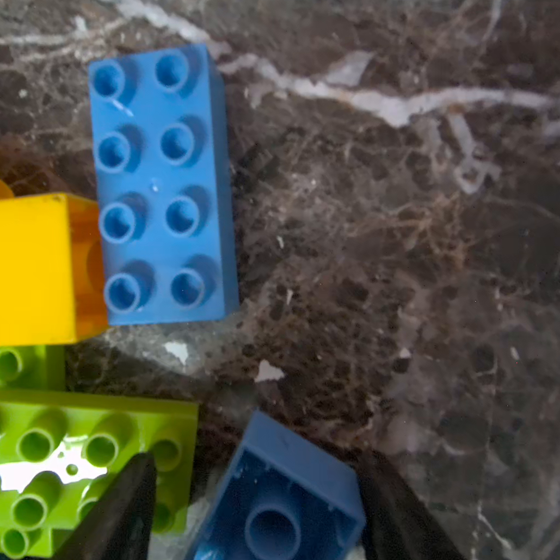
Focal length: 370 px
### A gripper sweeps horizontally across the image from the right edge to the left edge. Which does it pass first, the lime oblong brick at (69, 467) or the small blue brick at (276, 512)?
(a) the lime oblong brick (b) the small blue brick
(b)

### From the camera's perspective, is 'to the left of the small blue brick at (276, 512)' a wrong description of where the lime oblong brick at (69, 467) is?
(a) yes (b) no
(b)

